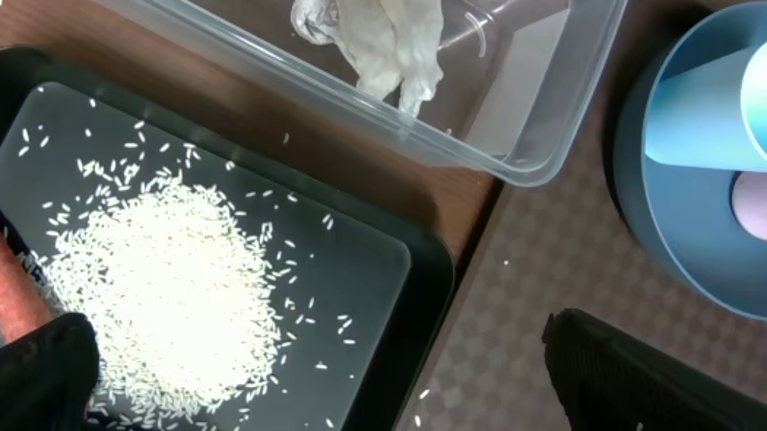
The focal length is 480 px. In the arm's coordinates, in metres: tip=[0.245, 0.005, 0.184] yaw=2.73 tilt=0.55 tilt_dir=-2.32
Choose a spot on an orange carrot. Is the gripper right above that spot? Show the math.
Orange carrot: pixel (16, 304)
Spot straight below the gripper: (251, 242)
Offset right in the image ≈ -0.121 m
Offset up in the image ≈ -0.029 m
Image right, in the arm's axes = (cos(yaw), sin(yaw)) = (cos(2.73), sin(2.73)) = (-0.916, 0.400)
Image up, in the arm's axes = (-sin(yaw), cos(yaw)) = (-0.400, -0.916)
Move = offset right × image right + offset up × image up = -0.121 × (-0.916, 0.400) + (-0.029) × (-0.400, -0.916) = (0.122, -0.022) m
Target = tip + move = (0.245, 0.005) + (0.122, -0.022) = (0.367, -0.017) m
Length of the move = √(0.122² + (-0.022)²) = 0.124 m
Lined up (within 0.02 m)? 0.124 ≥ 0.02, so no
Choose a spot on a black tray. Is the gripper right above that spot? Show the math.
Black tray: pixel (377, 276)
Spot straight below the gripper: (251, 242)
Offset right in the image ≈ 0.079 m
Offset up in the image ≈ -0.021 m
Image right, in the arm's axes = (cos(yaw), sin(yaw)) = (cos(2.73), sin(2.73)) = (-0.916, 0.400)
Image up, in the arm's axes = (-sin(yaw), cos(yaw)) = (-0.400, -0.916)
Move = offset right × image right + offset up × image up = 0.079 × (-0.916, 0.400) + (-0.021) × (-0.400, -0.916) = (-0.064, 0.051) m
Target = tip + move = (0.245, 0.005) + (-0.064, 0.051) = (0.181, 0.056) m
Length of the move = √((-0.064)² + 0.051²) = 0.082 m
Lined up (within 0.02 m)? 0.082 ≥ 0.02, so no
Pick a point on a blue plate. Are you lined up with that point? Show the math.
Blue plate: pixel (685, 227)
Spot straight below the gripper: (251, 242)
Offset right in the image ≈ 0.306 m
Offset up in the image ≈ 0.008 m
Image right, in the arm's axes = (cos(yaw), sin(yaw)) = (cos(2.73), sin(2.73)) = (-0.916, 0.400)
Image up, in the arm's axes = (-sin(yaw), cos(yaw)) = (-0.400, -0.916)
Move = offset right × image right + offset up × image up = 0.306 × (-0.916, 0.400) + 0.008 × (-0.400, -0.916) = (-0.283, 0.115) m
Target = tip + move = (0.245, 0.005) + (-0.283, 0.115) = (-0.038, 0.120) m
Length of the move = √((-0.283)² + 0.115²) = 0.305 m
Lined up (within 0.02 m)? 0.305 ≥ 0.02, so no
